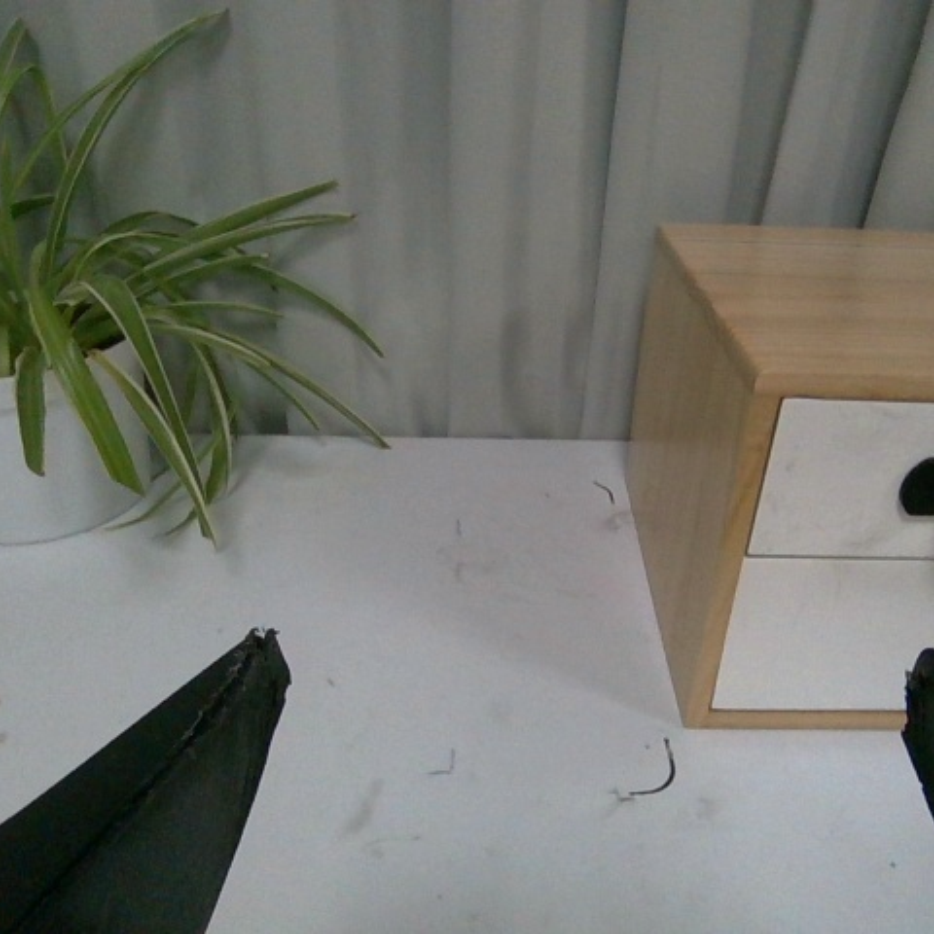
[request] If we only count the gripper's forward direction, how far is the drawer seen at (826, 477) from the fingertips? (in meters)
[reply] 0.214 meters.
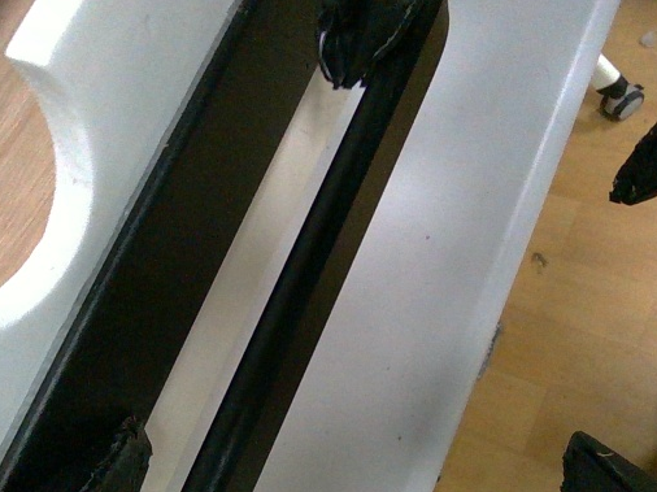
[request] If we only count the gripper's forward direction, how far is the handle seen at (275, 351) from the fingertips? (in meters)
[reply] 0.006 meters.
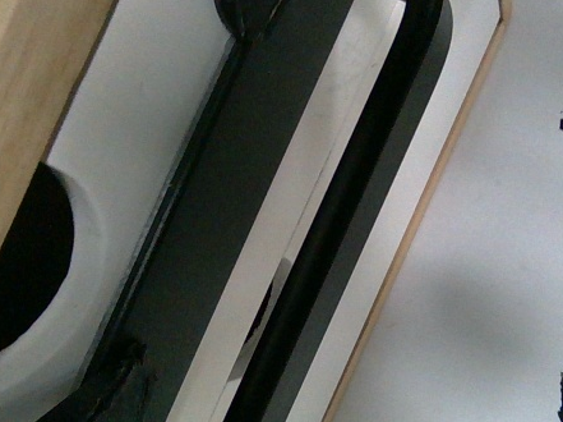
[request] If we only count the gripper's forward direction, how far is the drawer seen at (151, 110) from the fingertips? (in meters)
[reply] 0.008 meters.
